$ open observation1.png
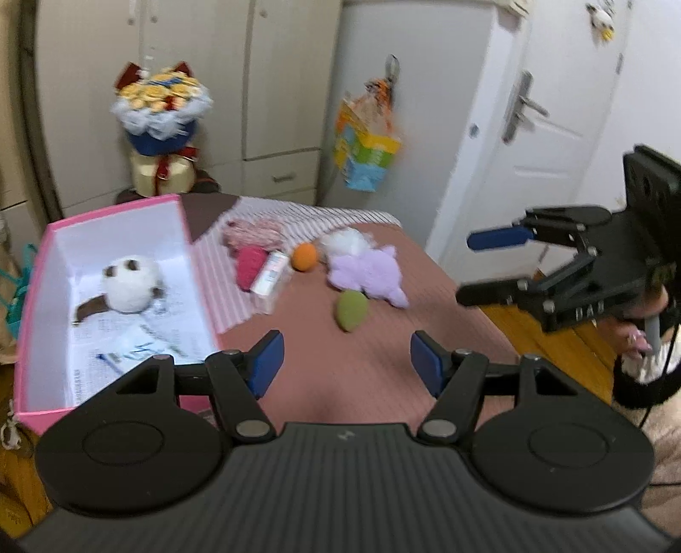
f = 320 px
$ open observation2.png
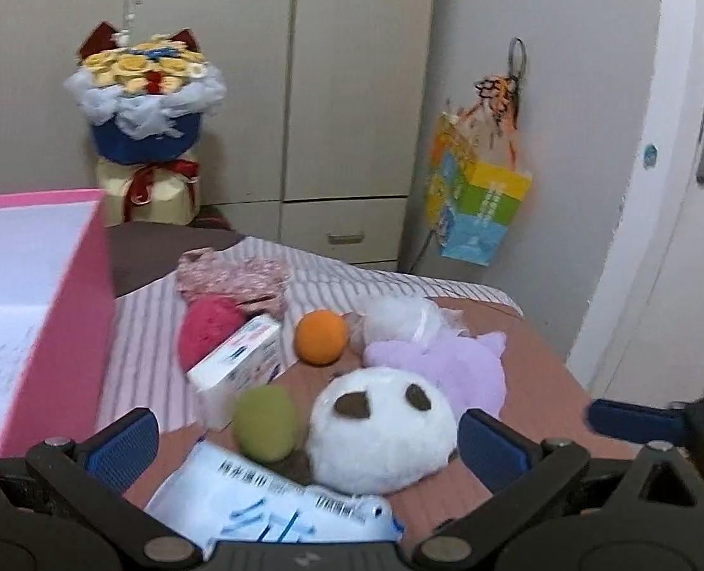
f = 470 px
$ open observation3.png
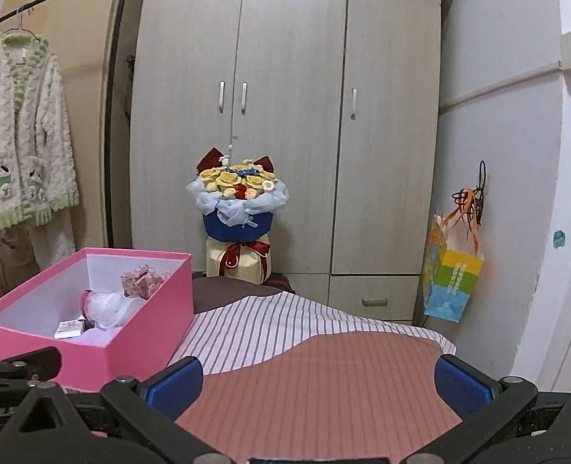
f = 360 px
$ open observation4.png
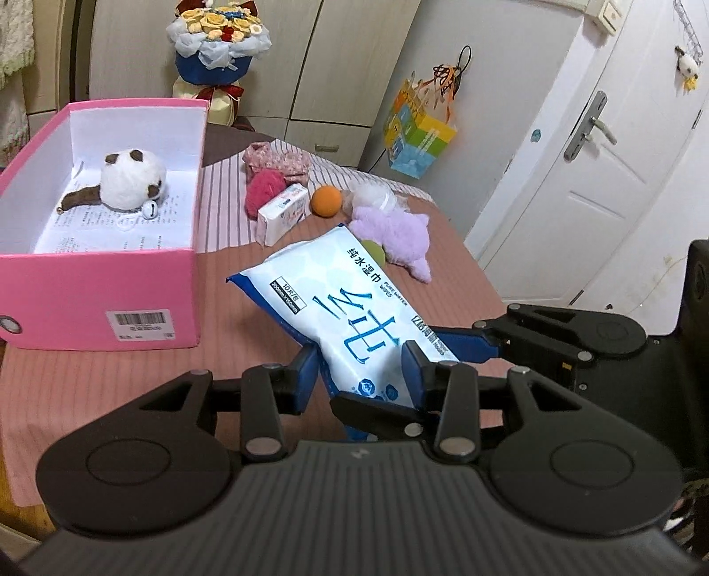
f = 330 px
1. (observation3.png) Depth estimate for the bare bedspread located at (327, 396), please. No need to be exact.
39 cm
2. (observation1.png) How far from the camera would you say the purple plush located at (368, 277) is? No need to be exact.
44 cm
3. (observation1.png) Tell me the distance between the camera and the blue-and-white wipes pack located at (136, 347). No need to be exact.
29 cm
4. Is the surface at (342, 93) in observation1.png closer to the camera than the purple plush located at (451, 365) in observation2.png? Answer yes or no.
no
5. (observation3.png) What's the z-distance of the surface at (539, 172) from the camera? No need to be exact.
61 cm
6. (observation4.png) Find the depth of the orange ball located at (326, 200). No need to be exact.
41 cm
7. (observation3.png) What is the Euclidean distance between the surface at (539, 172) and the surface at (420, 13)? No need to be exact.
80 cm
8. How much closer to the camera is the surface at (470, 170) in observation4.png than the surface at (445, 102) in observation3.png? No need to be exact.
37 cm
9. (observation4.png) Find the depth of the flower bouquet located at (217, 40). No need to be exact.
55 cm
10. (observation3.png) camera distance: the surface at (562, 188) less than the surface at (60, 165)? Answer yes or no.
yes
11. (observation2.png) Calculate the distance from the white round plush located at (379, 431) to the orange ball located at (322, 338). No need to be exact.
12 cm
